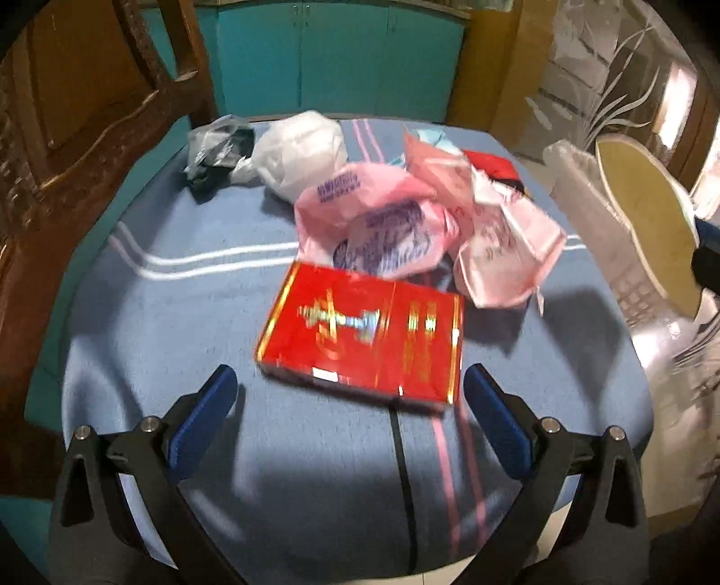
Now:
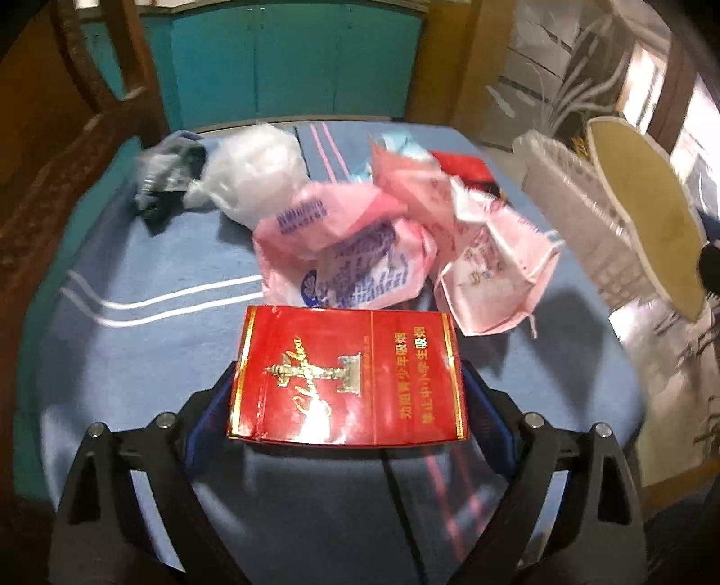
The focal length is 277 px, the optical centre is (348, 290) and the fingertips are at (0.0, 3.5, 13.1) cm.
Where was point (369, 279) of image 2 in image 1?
[394, 251]
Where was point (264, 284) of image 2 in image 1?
[300, 250]
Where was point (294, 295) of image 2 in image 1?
[326, 261]
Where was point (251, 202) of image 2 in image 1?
[296, 177]
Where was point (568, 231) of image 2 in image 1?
[590, 238]
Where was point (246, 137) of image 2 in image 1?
[295, 121]
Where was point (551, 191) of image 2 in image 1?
[576, 200]
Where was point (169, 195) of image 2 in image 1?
[218, 169]
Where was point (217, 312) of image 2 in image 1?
[253, 272]
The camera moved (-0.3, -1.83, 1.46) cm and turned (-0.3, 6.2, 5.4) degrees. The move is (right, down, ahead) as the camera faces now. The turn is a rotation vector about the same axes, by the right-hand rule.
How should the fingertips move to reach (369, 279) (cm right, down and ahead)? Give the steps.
Match in image 1: (394, 251)
Lens distortion: small
Corrected for the turn = (394, 251) rotated by (0.3, -6.2, -5.4) degrees = (360, 247)
Disparity in y = 247 − 279 = -32 px
Pixels from centre = 247 − 290 = -43 px
Depth = (focal length × move down − pixels from centre × move ahead) / disparity = (277 × (-1.83) − (-43) × 1.46) / (-32) = (-506.91 − (-62.78)) / (-32) = -444.13 / (-32) = 13.9 cm
Right of the camera = (x − centre x) × depth / focal length = (369 − 348) × 13.9 / 277 = 1.1 cm
Down from the camera = (y − centre y) × depth / focal length = (279 − 290) × 13.9 / 277 = -0.6 cm
Offset = (right, down, depth) − fingertips = (1.1, -0.6, 13.9) − (0.0, 3.5, 13.1) = (1.1, -4.1, 0.8) cm
Between the fingers? no
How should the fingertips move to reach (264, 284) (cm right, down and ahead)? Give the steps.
Match in image 1: (300, 250)
Lens distortion: small
Corrected for the turn = (300, 250) rotated by (0.3, -6.2, -5.4) degrees = (265, 254)
Disparity in y = 254 − 284 = -30 px
Pixels from centre = 254 − 290 = -36 px
Depth = (focal length × move down − pixels from centre × move ahead) / disparity = (277 × (-1.83) − (-36) × 1.46) / (-30) = (-506.91 − (-52.56)) / (-30) = -454.35 / (-30) = 15.1 cm
Right of the camera = (x − centre x) × depth / focal length = (264 − 348) × 15.1 / 277 = -4.6 cm
Down from the camera = (y − centre y) × depth / focal length = (284 − 290) × 15.1 / 277 = -0.3 cm
Offset = (right, down, depth) − fingertips = (-4.6, -0.3, 15.1) − (0.0, 3.5, 13.1) = (-4.6, -3.8, 2.0) cm
Between the fingers? no
